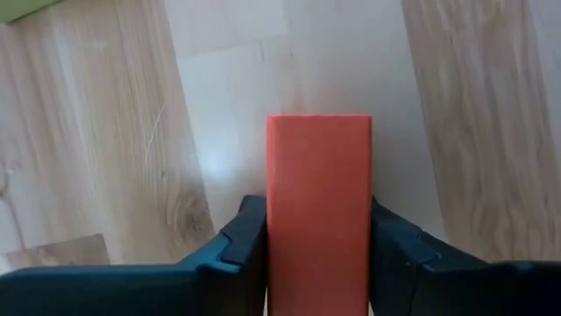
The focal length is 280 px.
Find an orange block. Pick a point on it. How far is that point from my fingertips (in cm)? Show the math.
Where the fingertips would meet: at (309, 210), depth ≈ 11.0 cm
Orange block: at (318, 144), depth ≈ 7.7 cm
Forward = object depth − fingertip depth = 7.7 − 11.0 = -3.3 cm
Right of the fingertips ≈ 0.0 cm
Down from the fingertips ≈ -2.3 cm
Straight-line distance = √(forward² + right² + down²) = √((-3.3)² + 0.0² + (-2.3)²) = 4.0 cm
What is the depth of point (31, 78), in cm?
10.5
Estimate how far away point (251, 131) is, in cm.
10.7
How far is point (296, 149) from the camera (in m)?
0.08
